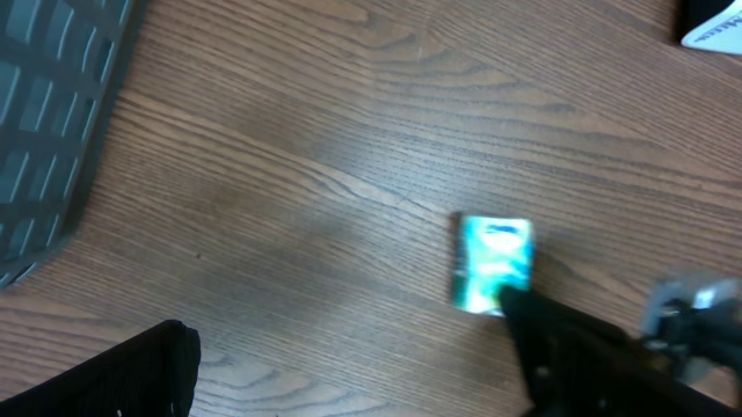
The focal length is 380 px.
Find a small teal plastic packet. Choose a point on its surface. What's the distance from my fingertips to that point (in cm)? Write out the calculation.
Where the fingertips would meet: pixel (369, 343), depth: about 9.5 cm
Small teal plastic packet: pixel (495, 239), depth: about 29.0 cm
Forward = object depth - fingertip depth = 29.0 - 9.5 = 19.5 cm
Right of the fingertips: about 9.5 cm
Down from the fingertips: about -1.1 cm
Distance = sqrt(forward^2 + right^2 + down^2) = sqrt(19.5^2 + 9.5^2 + (-1.1)^2) = 21.7 cm
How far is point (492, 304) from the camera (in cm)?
29.0
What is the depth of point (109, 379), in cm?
6.8
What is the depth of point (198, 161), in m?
0.275
